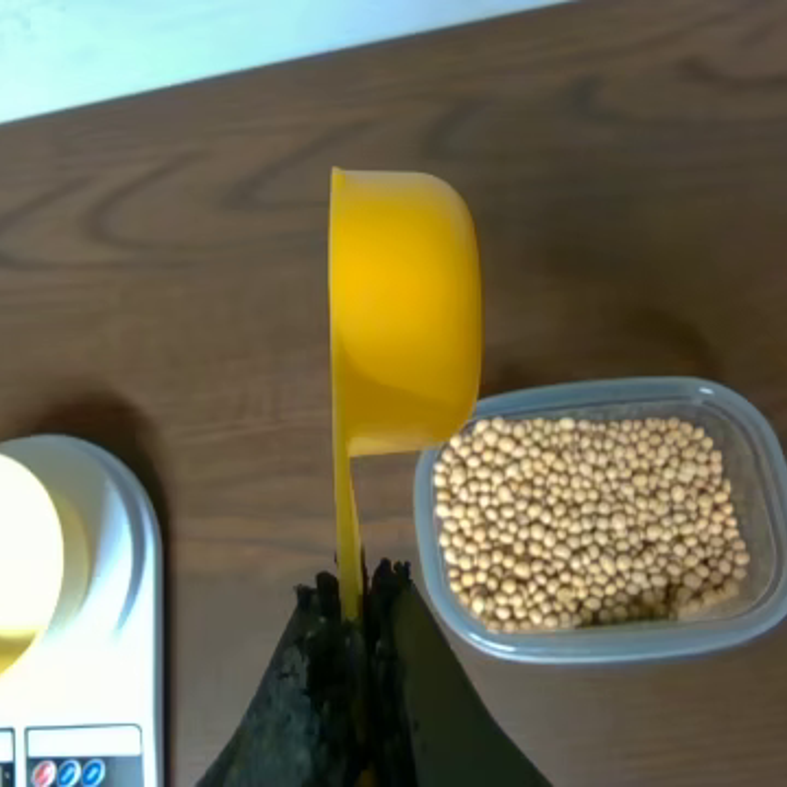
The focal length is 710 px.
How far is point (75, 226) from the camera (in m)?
0.50
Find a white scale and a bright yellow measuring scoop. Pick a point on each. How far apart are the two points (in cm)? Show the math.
White scale: pixel (55, 729), depth ≈ 37.7 cm
Bright yellow measuring scoop: pixel (405, 276), depth ≈ 10.7 cm
Offset across the image ≈ 25.6 cm
Depth offset = 37.7 - 10.7 = 27.0 cm
Straight-line distance = √(offset across the image² + depth offset²) = √(25.6² + 27.0²) = 37.2 cm
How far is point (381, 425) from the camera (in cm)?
11.0
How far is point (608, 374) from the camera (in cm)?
40.0
